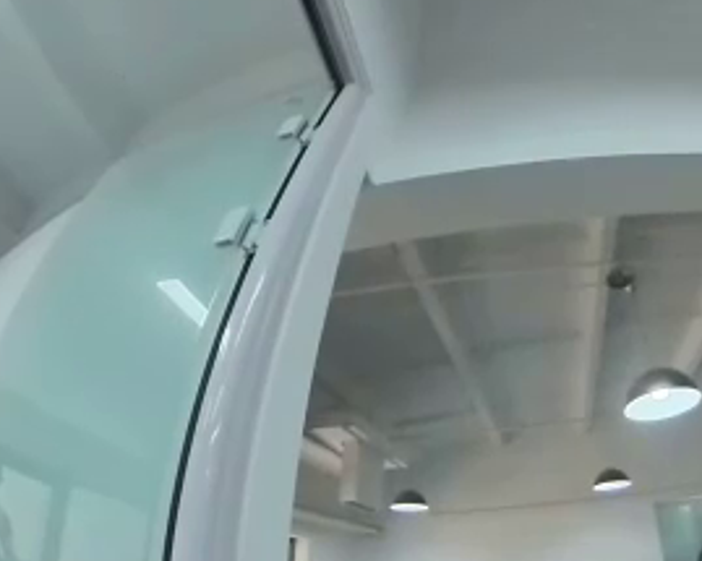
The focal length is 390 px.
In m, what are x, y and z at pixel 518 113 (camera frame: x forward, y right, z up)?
(1.162, 0.471, 0.547)

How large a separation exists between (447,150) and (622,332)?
11.059 feet

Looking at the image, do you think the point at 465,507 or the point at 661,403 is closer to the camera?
the point at 661,403

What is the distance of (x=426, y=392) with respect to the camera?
4.408m

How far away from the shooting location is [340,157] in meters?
0.951

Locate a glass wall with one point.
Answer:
[103, 439]

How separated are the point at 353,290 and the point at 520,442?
3.533m

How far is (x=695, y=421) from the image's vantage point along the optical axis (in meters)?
3.726

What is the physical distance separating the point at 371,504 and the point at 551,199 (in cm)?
325.7

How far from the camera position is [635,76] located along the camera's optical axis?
1.143 meters

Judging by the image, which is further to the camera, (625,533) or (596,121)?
(625,533)

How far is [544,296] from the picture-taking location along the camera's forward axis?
3144mm

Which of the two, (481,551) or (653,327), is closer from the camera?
(653,327)

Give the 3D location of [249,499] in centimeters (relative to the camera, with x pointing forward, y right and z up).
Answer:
(49.9, -15.1, -27.1)

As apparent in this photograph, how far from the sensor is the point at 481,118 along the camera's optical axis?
1209 millimetres

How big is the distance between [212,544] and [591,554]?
5365mm

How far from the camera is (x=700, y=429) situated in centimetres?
363.0

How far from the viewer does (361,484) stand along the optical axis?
329.1cm
